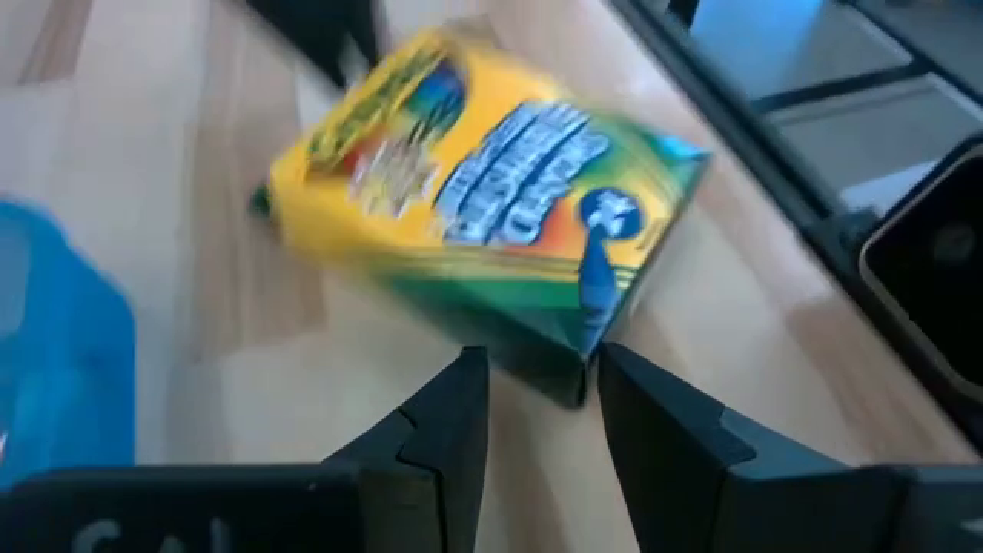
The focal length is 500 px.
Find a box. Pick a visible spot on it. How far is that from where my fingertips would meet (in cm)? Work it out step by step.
Where the fingertips would meet: at (542, 368), depth ~ 11.0 cm
Box: at (579, 364), depth ~ 11.0 cm
Ahead = object depth - fingertip depth = 11.0 - 11.0 = 0.0 cm
Right of the fingertips ~ 0.8 cm
Down from the fingertips ~ -0.1 cm
Distance = sqrt(ahead**2 + right**2 + down**2) = sqrt(0.0**2 + 0.8**2 + (-0.1)**2) = 0.8 cm
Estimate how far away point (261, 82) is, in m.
0.20
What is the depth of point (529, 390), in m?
0.13
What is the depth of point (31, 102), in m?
0.20
